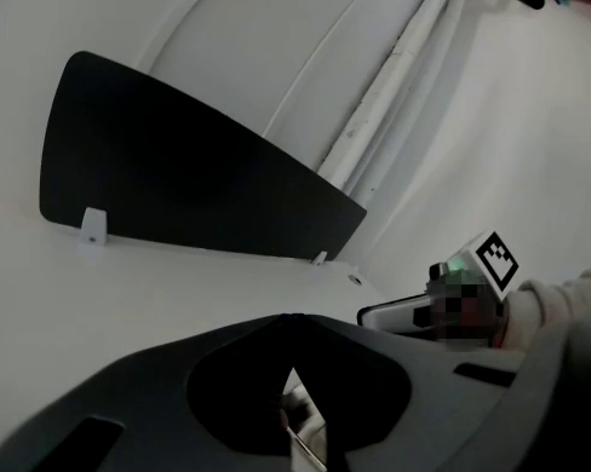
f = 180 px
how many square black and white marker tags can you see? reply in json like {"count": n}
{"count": 1}
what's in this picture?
a wrist or gripper camera view of a white surface with a dark panel standing on it in pale brackets, and another handheld device with a marker tag off to the right.
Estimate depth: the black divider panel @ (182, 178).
The image puts the black divider panel @ (182, 178) at a depth of 25.5 centimetres.
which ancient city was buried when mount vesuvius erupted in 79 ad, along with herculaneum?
pompeii
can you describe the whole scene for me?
the camera looks over a dark gripper at a white surface, where a black panel stands upright in small pale brackets. behind it are pale walls or sheets and some whitish pipe-like shapes. on the right, a device with a black and white marker tag sits by what looks like a light-coloured sleeve, and part of it is pixelated.
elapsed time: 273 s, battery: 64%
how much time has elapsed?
273 seconds
